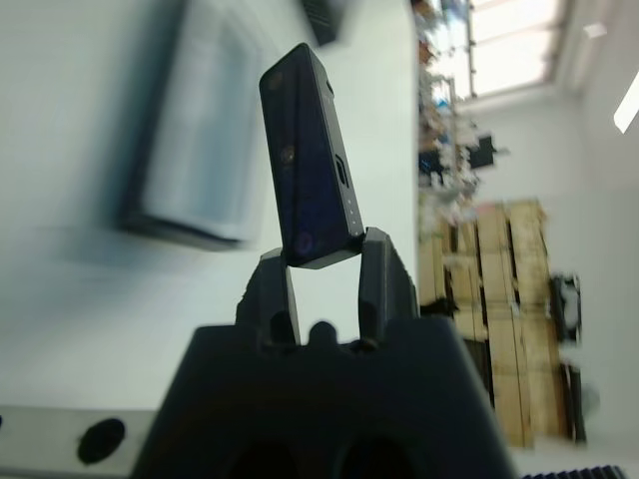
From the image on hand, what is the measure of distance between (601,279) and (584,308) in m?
0.29

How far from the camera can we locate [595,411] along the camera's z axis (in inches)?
88.41

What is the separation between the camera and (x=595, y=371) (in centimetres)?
231.4

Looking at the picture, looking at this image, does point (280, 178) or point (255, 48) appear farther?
point (255, 48)

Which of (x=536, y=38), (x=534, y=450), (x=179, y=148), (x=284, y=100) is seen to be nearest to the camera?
(x=179, y=148)

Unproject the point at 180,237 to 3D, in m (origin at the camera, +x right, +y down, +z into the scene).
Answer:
(-0.056, -0.007, 0.111)

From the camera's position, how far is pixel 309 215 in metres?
0.11

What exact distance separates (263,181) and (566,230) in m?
3.29

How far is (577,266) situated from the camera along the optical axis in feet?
8.33

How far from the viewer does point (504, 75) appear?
13.764 feet

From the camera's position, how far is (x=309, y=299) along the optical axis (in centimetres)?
22.4

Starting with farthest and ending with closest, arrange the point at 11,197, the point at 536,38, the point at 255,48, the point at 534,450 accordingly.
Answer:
the point at 536,38
the point at 534,450
the point at 255,48
the point at 11,197

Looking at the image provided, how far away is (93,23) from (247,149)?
0.213 ft

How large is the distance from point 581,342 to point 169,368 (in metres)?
3.17

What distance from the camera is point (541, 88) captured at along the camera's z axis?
413.7cm

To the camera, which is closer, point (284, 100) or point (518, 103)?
point (284, 100)

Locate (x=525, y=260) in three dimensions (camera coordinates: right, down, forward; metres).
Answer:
(1.741, 0.042, 2.633)

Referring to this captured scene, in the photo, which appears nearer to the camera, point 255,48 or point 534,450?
point 255,48

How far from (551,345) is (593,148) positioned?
2930mm

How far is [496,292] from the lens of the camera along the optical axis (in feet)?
8.56

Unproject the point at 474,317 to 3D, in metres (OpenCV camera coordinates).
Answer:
(1.236, 0.527, 2.531)

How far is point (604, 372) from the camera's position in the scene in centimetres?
229.4

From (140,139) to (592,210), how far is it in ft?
11.50
